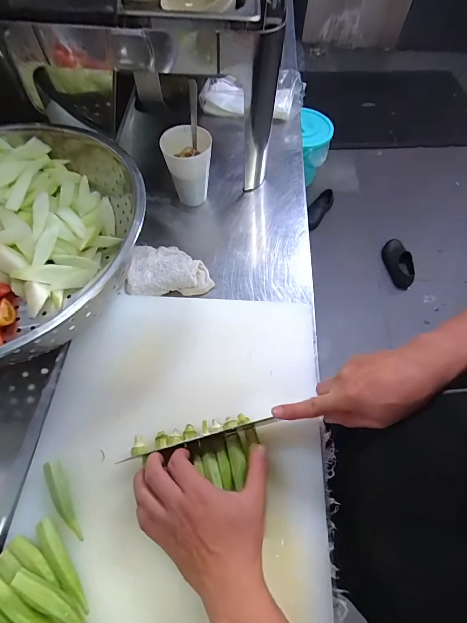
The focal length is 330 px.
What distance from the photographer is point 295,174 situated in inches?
26.55

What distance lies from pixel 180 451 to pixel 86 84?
64.8cm

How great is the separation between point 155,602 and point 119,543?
0.066 metres

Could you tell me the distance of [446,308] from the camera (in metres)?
1.565

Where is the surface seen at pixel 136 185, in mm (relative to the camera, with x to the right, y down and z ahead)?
(-137, -177, 467)

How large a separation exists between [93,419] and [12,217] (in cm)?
32.1

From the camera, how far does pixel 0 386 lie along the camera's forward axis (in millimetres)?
463

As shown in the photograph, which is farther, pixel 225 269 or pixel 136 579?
pixel 225 269

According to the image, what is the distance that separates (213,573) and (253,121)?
628 millimetres

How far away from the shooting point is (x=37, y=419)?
0.429 m

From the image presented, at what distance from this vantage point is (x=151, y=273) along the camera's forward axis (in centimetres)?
52.5

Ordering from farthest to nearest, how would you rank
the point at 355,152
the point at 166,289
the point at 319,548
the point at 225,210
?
the point at 355,152 > the point at 225,210 > the point at 166,289 > the point at 319,548

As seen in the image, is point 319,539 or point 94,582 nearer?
point 94,582

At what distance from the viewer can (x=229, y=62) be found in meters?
0.485

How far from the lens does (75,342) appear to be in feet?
1.544

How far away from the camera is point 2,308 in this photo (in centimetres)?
48.6

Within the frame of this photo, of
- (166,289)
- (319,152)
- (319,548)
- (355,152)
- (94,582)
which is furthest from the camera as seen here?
(355,152)

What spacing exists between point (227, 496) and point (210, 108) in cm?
80.0

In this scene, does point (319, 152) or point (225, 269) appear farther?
point (319, 152)

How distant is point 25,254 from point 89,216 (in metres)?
0.111

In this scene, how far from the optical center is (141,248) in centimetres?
56.8

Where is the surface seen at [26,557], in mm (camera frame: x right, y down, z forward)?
(-213, 253, 340)

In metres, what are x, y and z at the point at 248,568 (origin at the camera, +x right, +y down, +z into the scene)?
(0.013, 0.226, 0.290)
